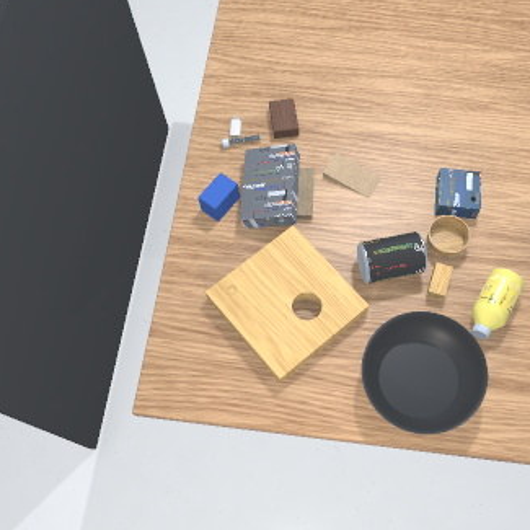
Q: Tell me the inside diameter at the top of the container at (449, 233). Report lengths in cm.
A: 7.1
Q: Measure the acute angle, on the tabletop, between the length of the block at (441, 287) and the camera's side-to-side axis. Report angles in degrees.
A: 71
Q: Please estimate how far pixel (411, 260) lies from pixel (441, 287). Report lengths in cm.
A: 7.7
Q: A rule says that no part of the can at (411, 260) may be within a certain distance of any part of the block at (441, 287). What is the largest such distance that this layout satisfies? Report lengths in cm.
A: 1.6
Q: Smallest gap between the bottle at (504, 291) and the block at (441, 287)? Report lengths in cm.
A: 5.1
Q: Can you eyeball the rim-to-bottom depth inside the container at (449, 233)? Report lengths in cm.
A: 3.1
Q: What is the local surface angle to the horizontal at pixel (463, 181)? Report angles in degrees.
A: 0
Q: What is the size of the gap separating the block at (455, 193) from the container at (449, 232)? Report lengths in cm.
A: 1.6
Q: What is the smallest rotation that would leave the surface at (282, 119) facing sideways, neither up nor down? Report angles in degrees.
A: 89
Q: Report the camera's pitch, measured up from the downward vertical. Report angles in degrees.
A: 24
